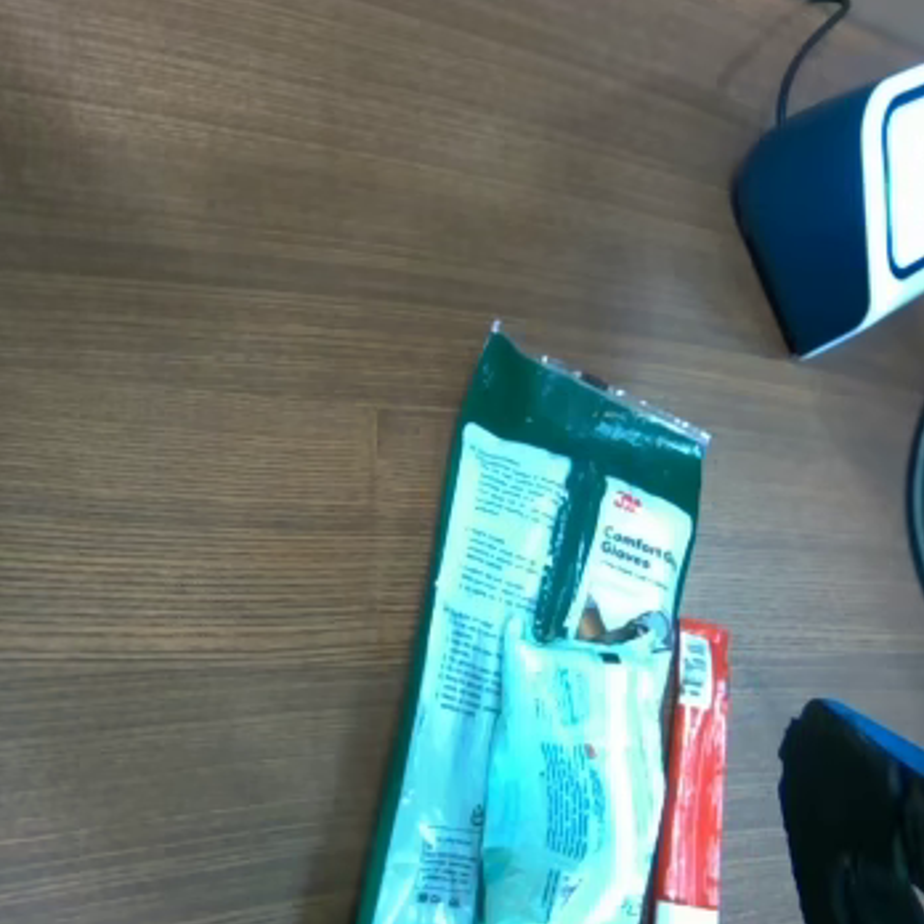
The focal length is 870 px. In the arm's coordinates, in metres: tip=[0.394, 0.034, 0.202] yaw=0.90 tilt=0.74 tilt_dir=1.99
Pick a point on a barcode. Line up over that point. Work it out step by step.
Barcode: pixel (696, 651)
Spot straight below the gripper: (87, 655)
Gap right in the picture ≈ 0.270 m
Gap up in the picture ≈ -0.003 m
Picture right, in the arm's axes = (cos(yaw), sin(yaw)) = (cos(0.90), sin(0.90)) = (0.622, 0.783)
Picture up, in the arm's axes = (-sin(yaw), cos(yaw)) = (-0.783, 0.622)
Move = gap right · picture right + gap up · picture up = 0.270 · (0.622, 0.783) + (-0.003) · (-0.783, 0.622) = (0.170, 0.210) m
Goal = tip + move = (0.394, 0.034) + (0.170, 0.210) = (0.564, 0.244) m
Distance to move = √(0.170² + 0.210²) = 0.270 m
Lined up to begin with (within 0.02 m)? 0.270 ≥ 0.02, so no
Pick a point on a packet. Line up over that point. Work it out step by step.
Packet: pixel (574, 465)
Spot straight below the gripper: (87, 655)
Gap right in the picture ≈ 0.198 m
Gap up in the picture ≈ 0.078 m
Picture right, in the arm's axes = (cos(yaw), sin(yaw)) = (cos(0.90), sin(0.90)) = (0.622, 0.783)
Picture up, in the arm's axes = (-sin(yaw), cos(yaw)) = (-0.783, 0.622)
Move = gap right · picture right + gap up · picture up = 0.198 · (0.622, 0.783) + 0.078 · (-0.783, 0.622) = (0.062, 0.204) m
Goal = tip + move = (0.394, 0.034) + (0.062, 0.204) = (0.456, 0.238) m
Distance to move = √(0.062² + 0.204²) = 0.213 m
Lined up to begin with (within 0.02 m)? 0.213 ≥ 0.02, so no
